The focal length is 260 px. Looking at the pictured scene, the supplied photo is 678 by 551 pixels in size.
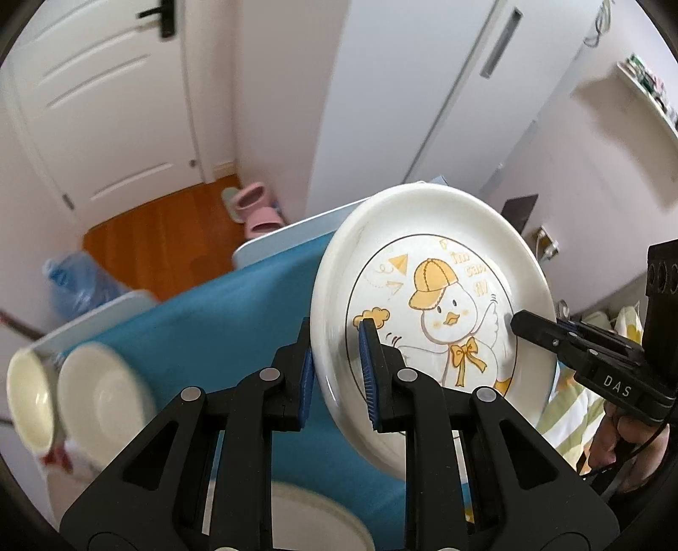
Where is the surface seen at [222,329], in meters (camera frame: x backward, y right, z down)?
(-0.214, -0.105, 0.058)

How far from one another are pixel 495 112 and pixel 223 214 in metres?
1.075

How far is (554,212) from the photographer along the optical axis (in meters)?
0.814

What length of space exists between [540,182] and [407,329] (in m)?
1.143

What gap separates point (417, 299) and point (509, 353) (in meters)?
0.081

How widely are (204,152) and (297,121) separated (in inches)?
31.19

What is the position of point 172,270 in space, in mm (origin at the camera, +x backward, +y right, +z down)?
(-865, -648, 21)

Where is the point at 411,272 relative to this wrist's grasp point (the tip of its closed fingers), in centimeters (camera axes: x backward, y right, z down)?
(-0.8, 4.0, -3.0)

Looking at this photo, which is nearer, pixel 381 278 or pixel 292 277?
pixel 381 278

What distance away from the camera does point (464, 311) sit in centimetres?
13.6

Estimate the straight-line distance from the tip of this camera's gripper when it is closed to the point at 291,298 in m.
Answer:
0.123

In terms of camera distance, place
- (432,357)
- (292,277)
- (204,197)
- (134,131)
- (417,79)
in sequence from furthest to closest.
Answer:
(204,197) > (134,131) > (417,79) > (292,277) > (432,357)

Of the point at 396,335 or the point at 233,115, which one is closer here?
the point at 396,335

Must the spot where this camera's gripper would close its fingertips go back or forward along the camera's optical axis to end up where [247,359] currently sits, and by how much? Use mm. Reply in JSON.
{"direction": "forward", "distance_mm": 77}

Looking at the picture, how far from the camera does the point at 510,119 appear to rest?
1.829 feet

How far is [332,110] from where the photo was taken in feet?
1.118

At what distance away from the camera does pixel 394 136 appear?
0.458 meters

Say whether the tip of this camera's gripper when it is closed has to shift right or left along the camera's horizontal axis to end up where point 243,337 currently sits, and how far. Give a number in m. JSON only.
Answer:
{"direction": "left", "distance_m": 0.085}

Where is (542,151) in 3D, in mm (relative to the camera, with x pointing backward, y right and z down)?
(-742, 836, -463)

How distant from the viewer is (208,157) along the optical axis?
1.004m

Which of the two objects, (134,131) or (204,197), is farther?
(204,197)

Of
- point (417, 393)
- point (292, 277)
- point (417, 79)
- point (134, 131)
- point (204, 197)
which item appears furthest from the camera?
point (204, 197)

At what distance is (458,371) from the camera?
12.1cm

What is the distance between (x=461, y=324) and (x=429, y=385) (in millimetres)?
81

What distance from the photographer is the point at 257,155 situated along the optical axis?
71.6cm

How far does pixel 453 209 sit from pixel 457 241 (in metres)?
0.021

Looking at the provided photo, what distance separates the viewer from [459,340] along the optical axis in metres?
0.128
